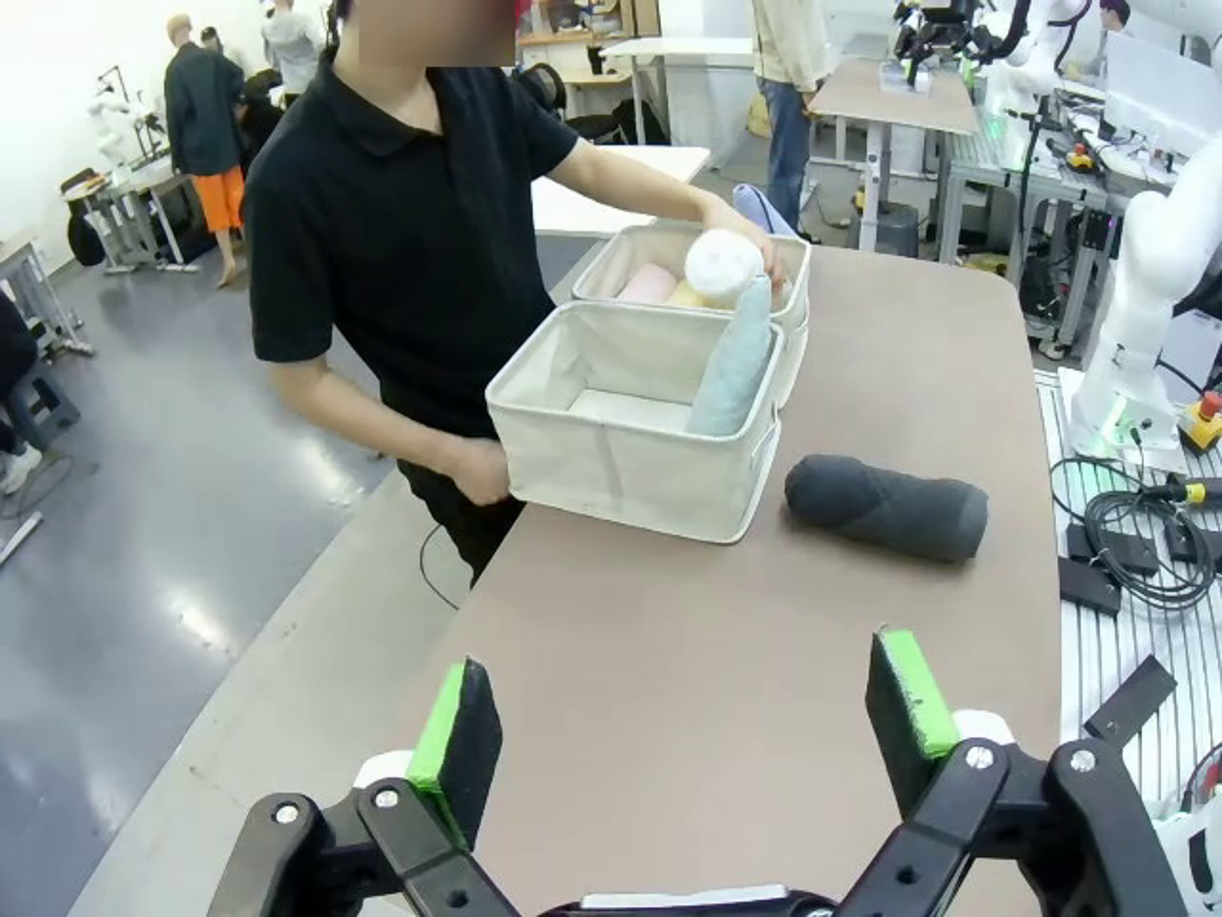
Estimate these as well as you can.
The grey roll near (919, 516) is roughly 7.3 centimeters across.
